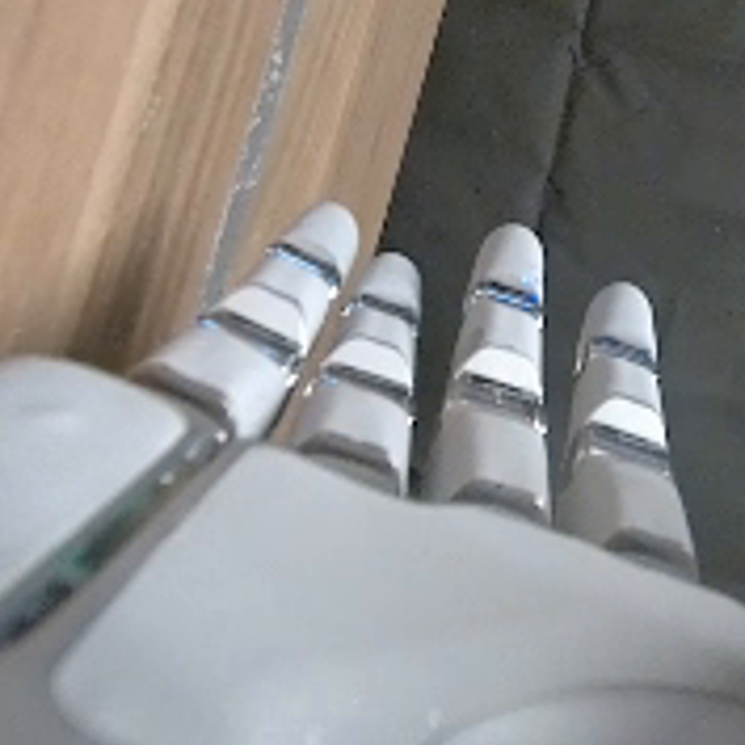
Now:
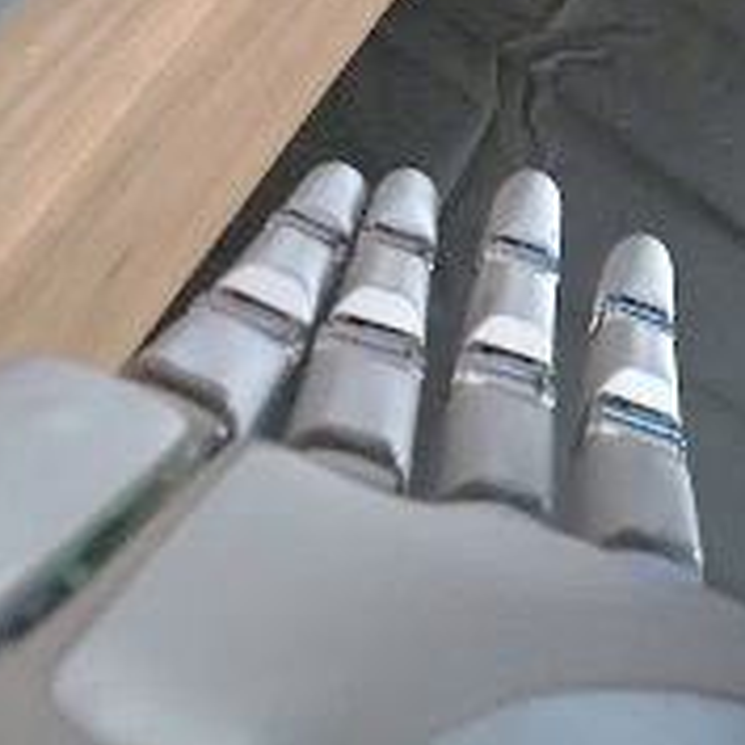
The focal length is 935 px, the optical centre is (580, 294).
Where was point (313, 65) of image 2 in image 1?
out of view
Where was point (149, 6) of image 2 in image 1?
out of view
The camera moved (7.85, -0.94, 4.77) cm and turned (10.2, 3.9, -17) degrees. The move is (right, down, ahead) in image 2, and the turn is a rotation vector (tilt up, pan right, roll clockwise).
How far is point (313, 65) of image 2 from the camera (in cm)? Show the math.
In image 1: out of view, so can't triangulate
Estimated depth ≈ 45.2 cm
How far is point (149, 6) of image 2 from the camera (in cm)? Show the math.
In image 1: out of view, so can't triangulate
Estimated depth ≈ 28.8 cm
